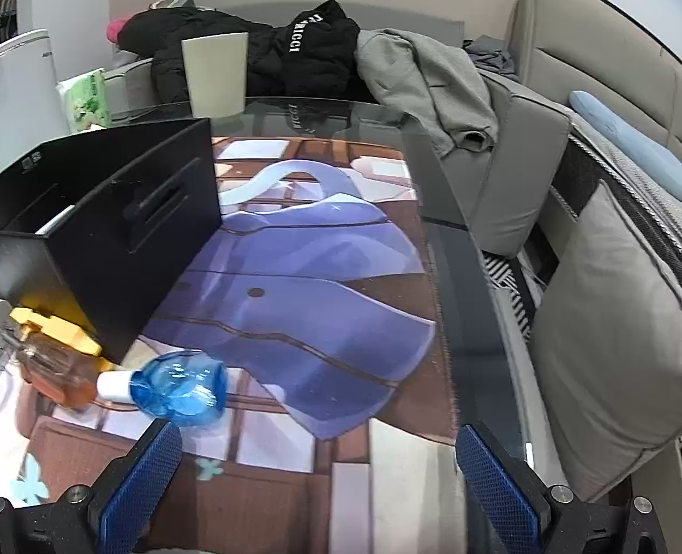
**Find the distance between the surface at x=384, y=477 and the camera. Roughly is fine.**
0.10 m

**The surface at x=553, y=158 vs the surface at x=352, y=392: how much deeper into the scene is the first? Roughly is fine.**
0.56 m

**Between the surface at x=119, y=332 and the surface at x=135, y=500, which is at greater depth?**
The surface at x=119, y=332

